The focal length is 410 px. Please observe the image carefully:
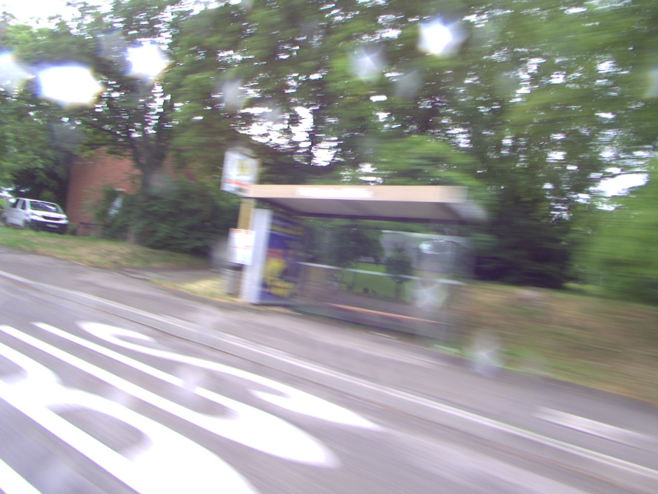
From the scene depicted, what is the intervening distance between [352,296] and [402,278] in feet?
5.32

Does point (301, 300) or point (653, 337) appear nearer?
point (653, 337)

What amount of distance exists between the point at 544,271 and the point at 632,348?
9.63 meters

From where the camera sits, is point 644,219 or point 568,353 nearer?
point 644,219

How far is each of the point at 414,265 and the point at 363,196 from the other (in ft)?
9.31

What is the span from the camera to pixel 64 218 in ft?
80.6

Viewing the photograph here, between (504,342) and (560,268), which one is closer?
(504,342)

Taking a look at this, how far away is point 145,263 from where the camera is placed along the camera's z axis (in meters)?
15.6

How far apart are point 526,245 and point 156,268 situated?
1456 cm

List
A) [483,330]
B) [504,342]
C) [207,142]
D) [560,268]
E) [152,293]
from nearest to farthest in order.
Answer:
[504,342]
[483,330]
[152,293]
[207,142]
[560,268]

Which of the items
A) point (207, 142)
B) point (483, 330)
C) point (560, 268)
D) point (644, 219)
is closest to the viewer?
point (644, 219)

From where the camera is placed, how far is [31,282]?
9255 mm

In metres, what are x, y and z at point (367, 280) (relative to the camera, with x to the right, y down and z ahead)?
(1.00, 0.84, 10.51)

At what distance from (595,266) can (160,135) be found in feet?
57.9

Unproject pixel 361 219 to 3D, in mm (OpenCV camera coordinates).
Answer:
(712, -573, 8740)

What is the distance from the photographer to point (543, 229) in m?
14.9

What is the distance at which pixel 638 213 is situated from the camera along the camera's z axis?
17.3 ft

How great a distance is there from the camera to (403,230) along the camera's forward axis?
8133mm

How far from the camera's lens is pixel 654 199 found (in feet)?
17.0

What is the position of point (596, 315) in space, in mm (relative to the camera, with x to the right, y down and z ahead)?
(5302, 1294, 7708)

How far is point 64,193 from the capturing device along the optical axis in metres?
29.8

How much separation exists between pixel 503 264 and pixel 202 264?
12499 mm

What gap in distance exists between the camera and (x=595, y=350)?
6715 millimetres
